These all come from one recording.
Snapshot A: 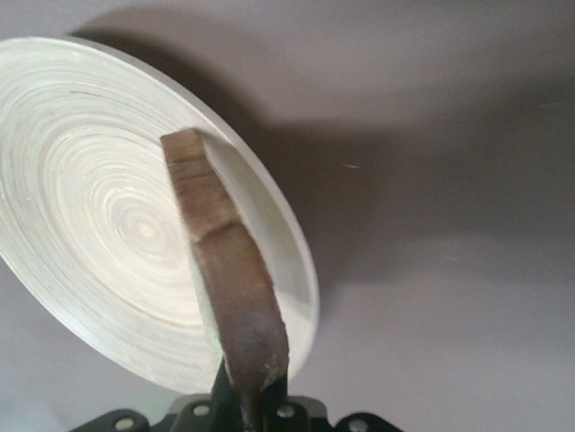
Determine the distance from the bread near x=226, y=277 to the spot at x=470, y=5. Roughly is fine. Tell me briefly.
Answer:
Straight line: 6 in.
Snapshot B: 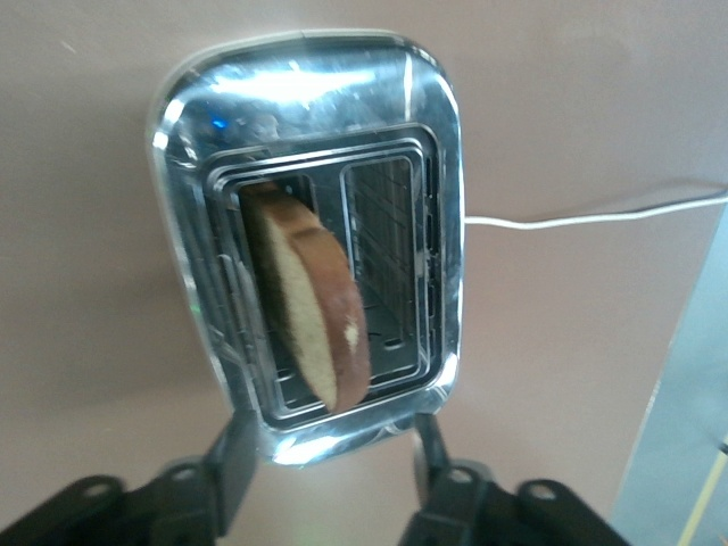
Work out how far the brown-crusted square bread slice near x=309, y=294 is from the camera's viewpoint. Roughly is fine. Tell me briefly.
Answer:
Somewhere near 8 in.
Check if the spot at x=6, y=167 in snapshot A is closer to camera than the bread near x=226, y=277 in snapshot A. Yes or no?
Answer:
No.
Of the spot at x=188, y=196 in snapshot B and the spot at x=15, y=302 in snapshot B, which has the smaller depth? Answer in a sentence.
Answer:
The spot at x=188, y=196 in snapshot B is closest.
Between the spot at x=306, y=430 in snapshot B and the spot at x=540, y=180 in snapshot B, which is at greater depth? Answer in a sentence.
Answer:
I think the spot at x=540, y=180 in snapshot B.
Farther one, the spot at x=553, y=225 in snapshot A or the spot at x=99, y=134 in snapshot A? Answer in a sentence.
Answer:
It would be the spot at x=99, y=134 in snapshot A.
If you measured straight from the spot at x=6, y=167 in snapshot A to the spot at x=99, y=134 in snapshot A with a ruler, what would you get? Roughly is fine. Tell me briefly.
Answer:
About 4 in.
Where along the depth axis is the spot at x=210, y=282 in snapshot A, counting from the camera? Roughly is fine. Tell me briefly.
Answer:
Somewhere near 5 in.
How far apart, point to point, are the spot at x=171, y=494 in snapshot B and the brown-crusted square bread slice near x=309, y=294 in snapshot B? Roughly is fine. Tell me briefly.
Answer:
4 in or so.
